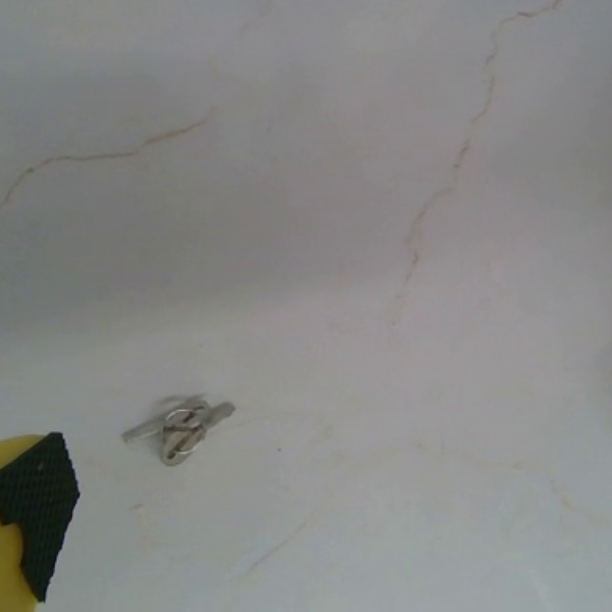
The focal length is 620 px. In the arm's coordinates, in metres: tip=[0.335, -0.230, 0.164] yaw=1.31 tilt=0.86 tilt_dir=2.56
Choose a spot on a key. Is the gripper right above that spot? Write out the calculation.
Key: at (179, 427)
Where the gripper would land: (236, 466)
Gap right in the image: about -0.021 m
Gap up in the image: about 0.013 m
Image right, in the arm's axes = (cos(yaw), sin(yaw)) = (cos(1.31), sin(1.31)) = (0.258, 0.966)
Image up, in the arm's axes = (-sin(yaw), cos(yaw)) = (-0.966, 0.258)
Move = gap right * image right + gap up * image up = -0.021 * (0.258, 0.966) + 0.013 * (-0.966, 0.258) = (-0.018, -0.017) m
Target = tip + move = (0.335, -0.230) + (-0.018, -0.017) = (0.317, -0.247) m
Distance to move = sqrt((-0.018)^2 + (-0.017)^2) = 0.025 m
Lined up (within 0.02 m)? 0.025 >= 0.02, so no
